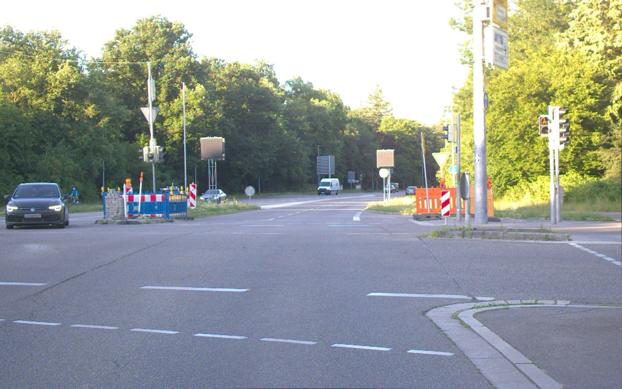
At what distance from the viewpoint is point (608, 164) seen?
194 ft

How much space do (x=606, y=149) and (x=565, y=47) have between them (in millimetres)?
16083

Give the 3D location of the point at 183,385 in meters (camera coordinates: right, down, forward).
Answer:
(-0.90, 1.39, 7.96)

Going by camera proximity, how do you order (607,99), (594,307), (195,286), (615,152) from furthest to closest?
(607,99), (615,152), (195,286), (594,307)

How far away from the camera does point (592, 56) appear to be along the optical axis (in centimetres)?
6221

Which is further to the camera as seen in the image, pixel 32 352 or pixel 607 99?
pixel 607 99

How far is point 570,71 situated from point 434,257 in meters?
46.3

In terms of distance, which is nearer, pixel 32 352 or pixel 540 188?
pixel 32 352

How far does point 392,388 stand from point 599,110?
58.5 metres

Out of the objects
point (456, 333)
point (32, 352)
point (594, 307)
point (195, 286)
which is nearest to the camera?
point (32, 352)

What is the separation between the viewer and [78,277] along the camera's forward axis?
16168 millimetres

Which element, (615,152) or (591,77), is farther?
(591,77)

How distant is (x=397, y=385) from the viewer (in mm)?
7914

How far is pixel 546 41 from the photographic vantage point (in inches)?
3055

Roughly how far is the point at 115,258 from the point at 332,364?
36.8ft

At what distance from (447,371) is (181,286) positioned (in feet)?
22.6

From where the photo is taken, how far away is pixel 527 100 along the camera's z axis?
62.2 meters

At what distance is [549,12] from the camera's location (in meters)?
75.2

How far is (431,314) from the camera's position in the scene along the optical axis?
38.5 feet

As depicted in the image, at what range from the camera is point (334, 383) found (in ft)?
25.9

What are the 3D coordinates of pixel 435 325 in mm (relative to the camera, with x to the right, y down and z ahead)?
(1241, 1310, 10842)

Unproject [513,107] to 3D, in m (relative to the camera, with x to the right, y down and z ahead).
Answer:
(11.24, -4.52, 61.02)

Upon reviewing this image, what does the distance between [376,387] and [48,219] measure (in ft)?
91.1
